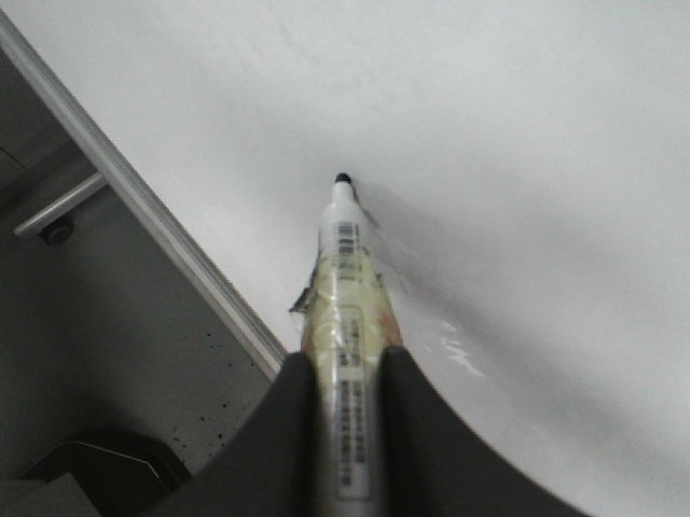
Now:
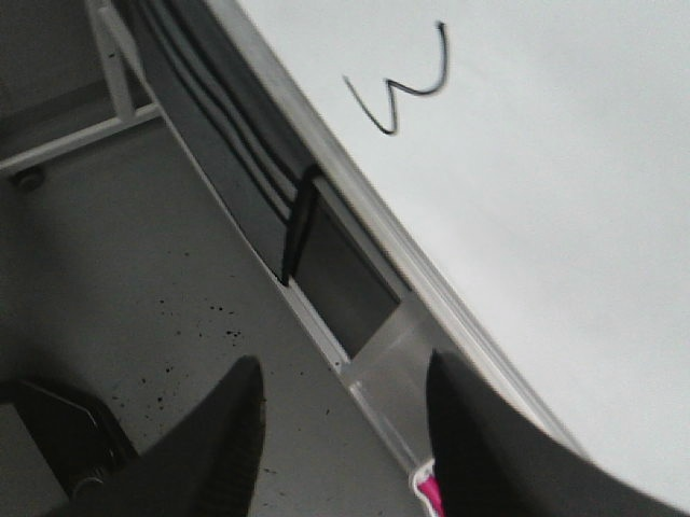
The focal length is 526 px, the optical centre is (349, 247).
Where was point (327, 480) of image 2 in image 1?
hidden
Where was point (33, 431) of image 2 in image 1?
[99, 499]
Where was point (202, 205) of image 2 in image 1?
hidden
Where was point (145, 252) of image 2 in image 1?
[182, 285]
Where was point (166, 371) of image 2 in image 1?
[223, 406]
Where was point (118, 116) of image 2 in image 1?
hidden
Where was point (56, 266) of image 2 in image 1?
[100, 314]
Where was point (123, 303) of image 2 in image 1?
[170, 342]
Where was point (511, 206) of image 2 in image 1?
hidden
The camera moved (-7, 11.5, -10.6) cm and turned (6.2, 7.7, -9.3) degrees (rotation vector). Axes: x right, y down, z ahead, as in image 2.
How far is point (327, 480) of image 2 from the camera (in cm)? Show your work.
Same point in image 1: hidden, so can't triangulate
Estimated depth ≈ 101.7 cm
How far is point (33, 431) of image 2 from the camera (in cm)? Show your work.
Same point in image 1: (99, 499)
Lens distortion: small
Corrected for the turn = (99, 499) rotated by (-6.2, -7.7, 9.3) degrees = (-63, 541)
Disparity in y = 541 − 431 = 110 px
Pixels from centre = 541 − 247 = 294 px
Depth = (focal length × move down − pixels from centre × move ahead) / disparity = (526 × 11.5 − 294 × (-10.6)) / 110 = (6049 − (-3116.4)) / 110 = 9165.4 / 110 = 83.3 cm
